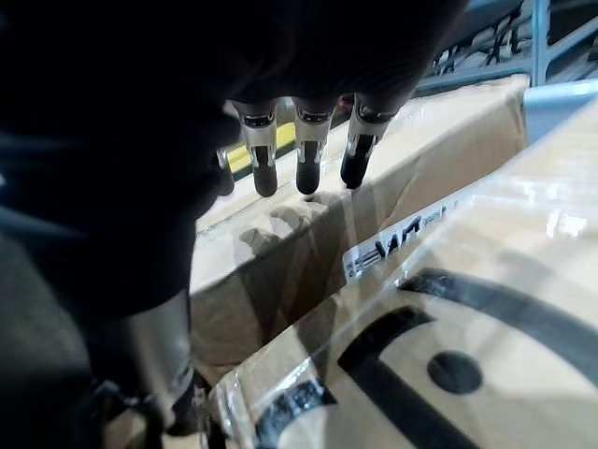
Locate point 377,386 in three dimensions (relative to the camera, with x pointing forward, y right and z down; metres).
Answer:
(0.078, 0.024, 0.042)

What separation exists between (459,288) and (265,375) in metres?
0.069

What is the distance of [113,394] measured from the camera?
2.71 inches

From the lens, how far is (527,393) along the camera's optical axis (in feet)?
0.211

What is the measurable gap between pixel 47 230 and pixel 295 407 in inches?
2.93

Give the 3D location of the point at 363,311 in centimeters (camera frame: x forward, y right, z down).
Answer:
(10.2, 2.7, 2.8)

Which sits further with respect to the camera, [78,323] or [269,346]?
[269,346]

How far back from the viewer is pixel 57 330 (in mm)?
61

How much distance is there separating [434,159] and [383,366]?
5.20 inches

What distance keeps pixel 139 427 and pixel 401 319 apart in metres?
0.082

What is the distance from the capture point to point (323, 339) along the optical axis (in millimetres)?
99

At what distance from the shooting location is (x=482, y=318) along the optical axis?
0.265 feet

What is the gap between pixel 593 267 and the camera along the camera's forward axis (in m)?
0.080

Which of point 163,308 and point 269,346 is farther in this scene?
point 269,346

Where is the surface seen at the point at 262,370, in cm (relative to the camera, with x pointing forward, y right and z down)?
(9.3, -0.9, 4.5)

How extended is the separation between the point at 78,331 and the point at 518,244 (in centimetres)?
13.1

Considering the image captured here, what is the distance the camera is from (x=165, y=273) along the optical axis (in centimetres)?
6.3

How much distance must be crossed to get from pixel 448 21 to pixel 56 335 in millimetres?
108

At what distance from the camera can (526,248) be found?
0.093 m

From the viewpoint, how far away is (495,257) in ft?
0.312

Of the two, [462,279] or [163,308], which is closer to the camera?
[163,308]
